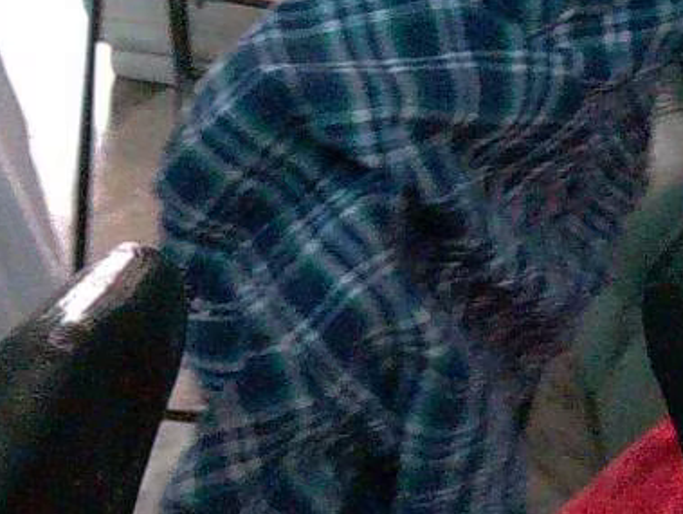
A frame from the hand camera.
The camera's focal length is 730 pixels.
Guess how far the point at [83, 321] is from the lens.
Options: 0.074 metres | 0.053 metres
0.074 metres

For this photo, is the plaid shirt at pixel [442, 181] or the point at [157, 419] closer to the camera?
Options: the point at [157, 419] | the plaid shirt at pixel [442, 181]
the point at [157, 419]

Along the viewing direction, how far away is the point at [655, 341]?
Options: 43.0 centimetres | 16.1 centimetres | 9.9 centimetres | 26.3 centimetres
9.9 centimetres

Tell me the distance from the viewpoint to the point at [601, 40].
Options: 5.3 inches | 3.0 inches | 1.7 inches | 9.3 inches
9.3 inches

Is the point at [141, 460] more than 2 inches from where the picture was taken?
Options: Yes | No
Yes

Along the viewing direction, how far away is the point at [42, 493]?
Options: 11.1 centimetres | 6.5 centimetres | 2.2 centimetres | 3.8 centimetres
6.5 centimetres

